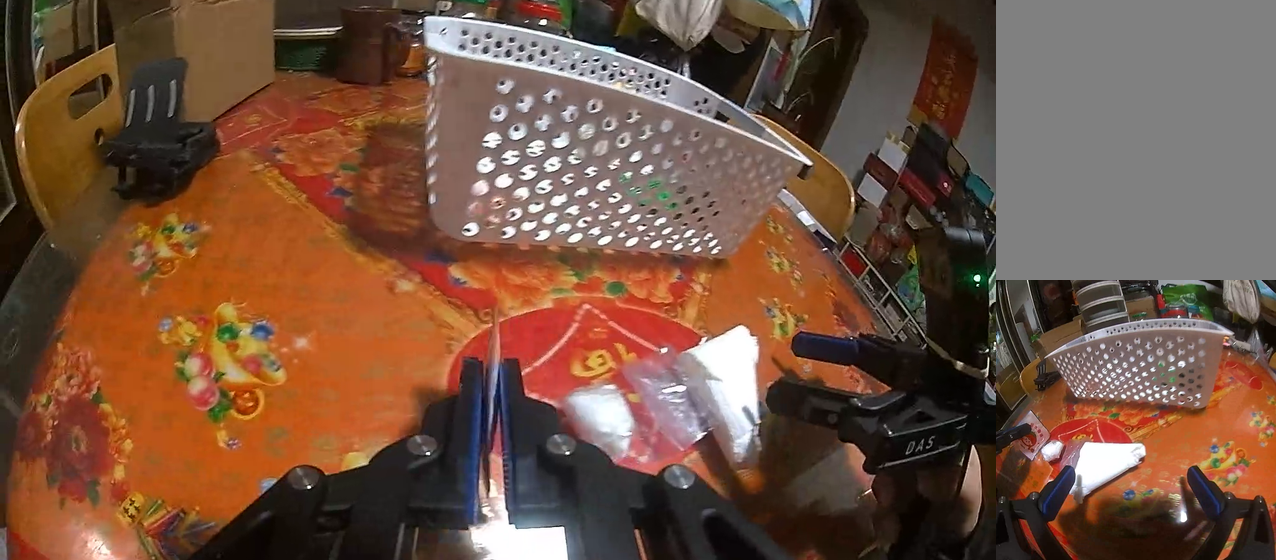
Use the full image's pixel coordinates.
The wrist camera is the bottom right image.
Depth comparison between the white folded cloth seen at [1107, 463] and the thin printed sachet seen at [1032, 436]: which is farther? thin printed sachet
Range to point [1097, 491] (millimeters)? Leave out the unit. 139
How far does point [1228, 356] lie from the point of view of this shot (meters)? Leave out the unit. 0.345
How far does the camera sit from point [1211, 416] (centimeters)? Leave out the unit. 18.7
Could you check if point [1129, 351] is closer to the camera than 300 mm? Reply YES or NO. YES.
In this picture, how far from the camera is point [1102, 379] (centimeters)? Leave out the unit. 20.0
